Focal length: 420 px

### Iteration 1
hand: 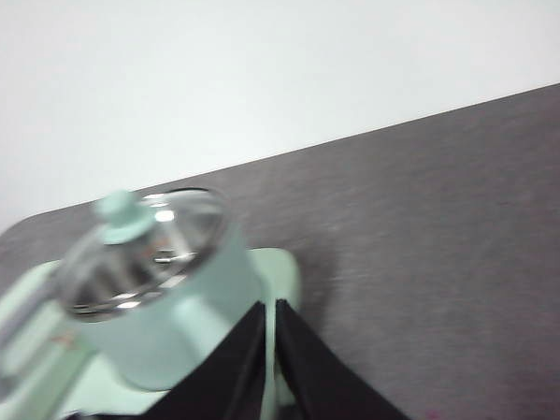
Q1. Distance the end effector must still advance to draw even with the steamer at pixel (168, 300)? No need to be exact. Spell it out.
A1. One hundred forty-three millimetres


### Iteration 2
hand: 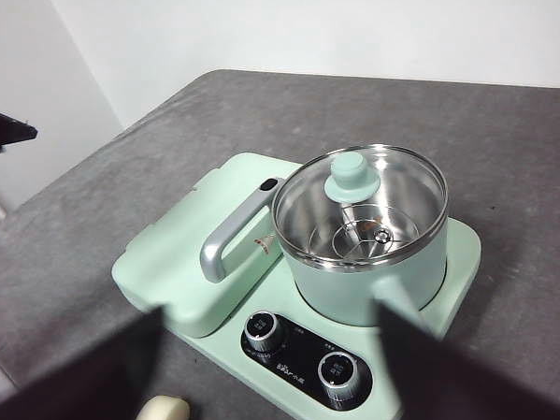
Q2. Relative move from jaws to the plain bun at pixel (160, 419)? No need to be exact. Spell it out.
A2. Left one hundred one millimetres / down two hundred forty-nine millimetres / forward one hundred ninety-four millimetres

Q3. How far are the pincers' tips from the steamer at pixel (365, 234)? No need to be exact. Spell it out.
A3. Two hundred eighty-four millimetres


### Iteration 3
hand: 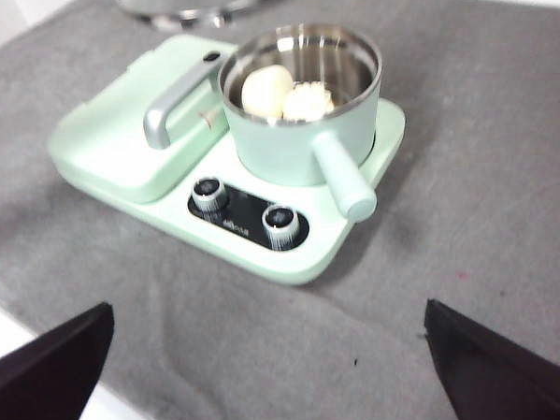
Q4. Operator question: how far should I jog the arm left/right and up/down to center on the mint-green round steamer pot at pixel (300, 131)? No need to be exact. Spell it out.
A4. Right twenty-eight millimetres / up six millimetres

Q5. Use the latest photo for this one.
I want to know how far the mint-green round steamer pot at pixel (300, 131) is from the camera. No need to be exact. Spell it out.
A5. Three hundred sixty-eight millimetres

